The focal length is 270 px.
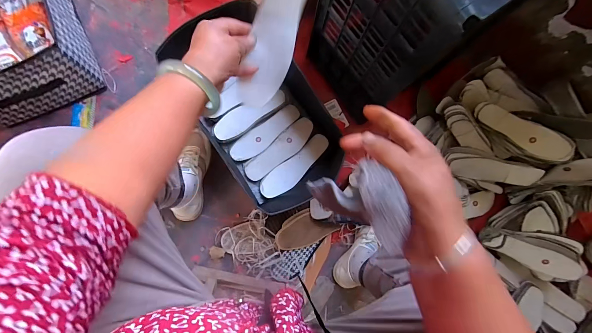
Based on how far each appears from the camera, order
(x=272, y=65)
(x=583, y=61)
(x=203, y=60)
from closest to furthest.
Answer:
(x=203, y=60)
(x=272, y=65)
(x=583, y=61)

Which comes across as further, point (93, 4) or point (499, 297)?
point (93, 4)

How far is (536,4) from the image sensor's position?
0.684m

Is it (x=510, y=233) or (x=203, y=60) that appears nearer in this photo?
(x=203, y=60)

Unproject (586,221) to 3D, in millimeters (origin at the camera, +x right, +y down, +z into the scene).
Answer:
(910, 171, 854)

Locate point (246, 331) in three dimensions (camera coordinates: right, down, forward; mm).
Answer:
(-41, 136, 226)

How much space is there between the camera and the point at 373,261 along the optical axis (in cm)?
59.6

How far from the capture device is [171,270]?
1.248 feet

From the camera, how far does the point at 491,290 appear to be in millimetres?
226

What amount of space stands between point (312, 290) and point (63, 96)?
2.725 feet

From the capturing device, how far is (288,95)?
0.789 metres

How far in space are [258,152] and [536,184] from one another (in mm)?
792

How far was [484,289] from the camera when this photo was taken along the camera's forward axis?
8.89 inches

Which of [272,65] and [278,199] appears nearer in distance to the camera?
[272,65]

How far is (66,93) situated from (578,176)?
4.508 feet

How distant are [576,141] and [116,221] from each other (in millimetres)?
1089

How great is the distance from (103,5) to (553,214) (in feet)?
4.678

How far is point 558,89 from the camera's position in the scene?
759mm

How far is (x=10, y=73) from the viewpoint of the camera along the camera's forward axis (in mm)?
591

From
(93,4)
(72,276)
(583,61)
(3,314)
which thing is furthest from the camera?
(93,4)

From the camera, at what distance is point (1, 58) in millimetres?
687

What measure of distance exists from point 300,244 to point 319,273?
0.321 feet

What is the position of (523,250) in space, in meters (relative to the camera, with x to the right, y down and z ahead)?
(0.623, 0.229, 0.749)
